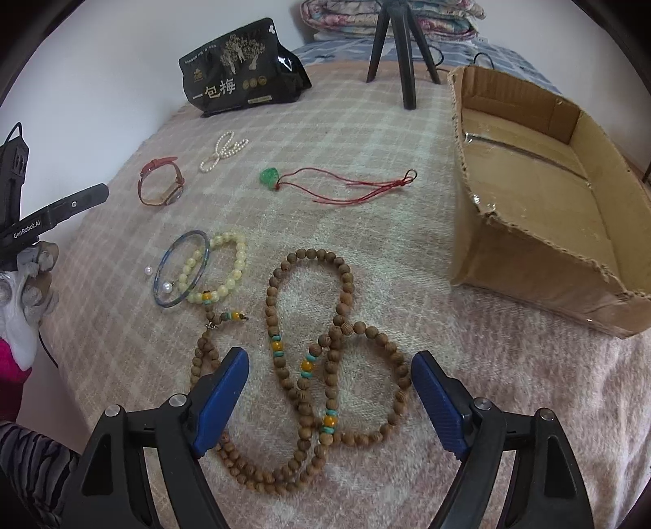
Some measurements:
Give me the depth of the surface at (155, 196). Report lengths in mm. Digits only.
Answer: 260
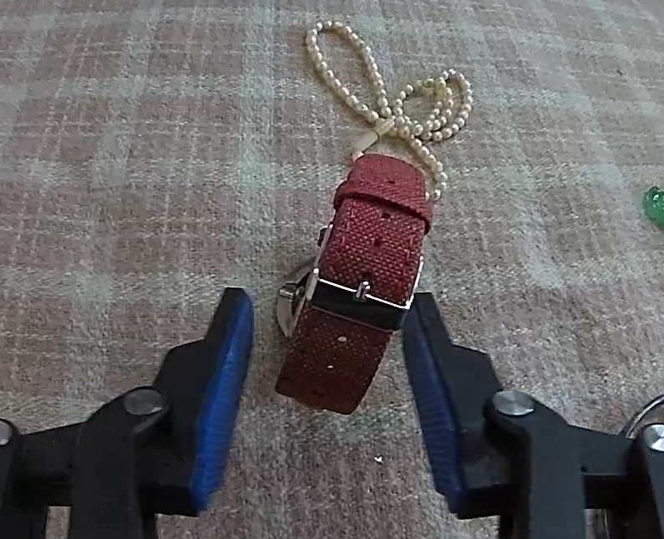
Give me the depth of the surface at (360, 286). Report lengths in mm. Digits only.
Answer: 99
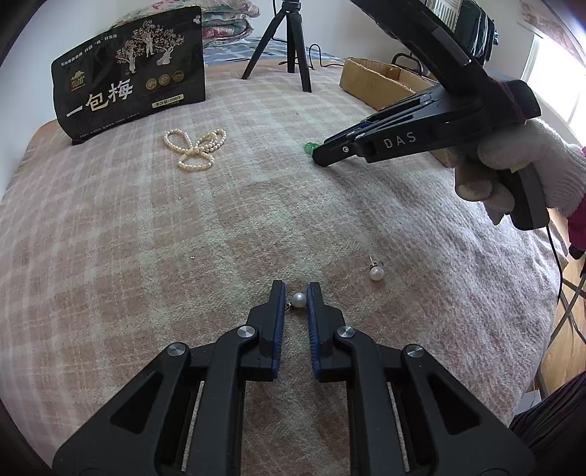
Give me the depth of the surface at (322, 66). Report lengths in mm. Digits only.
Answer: 461
